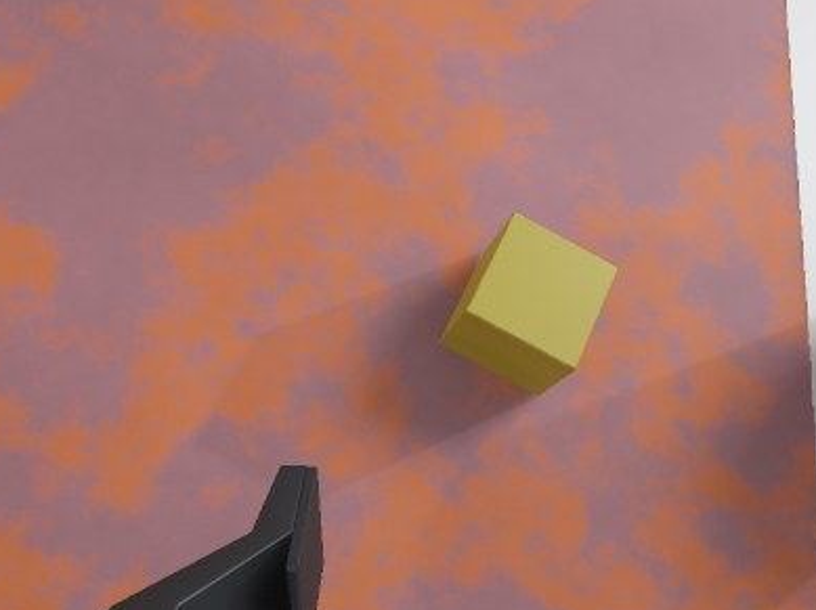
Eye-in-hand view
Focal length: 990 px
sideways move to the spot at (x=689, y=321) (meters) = 0.071 right
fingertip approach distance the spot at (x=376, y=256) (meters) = 0.190
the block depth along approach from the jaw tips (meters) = 0.149
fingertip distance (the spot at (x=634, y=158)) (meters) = 0.248
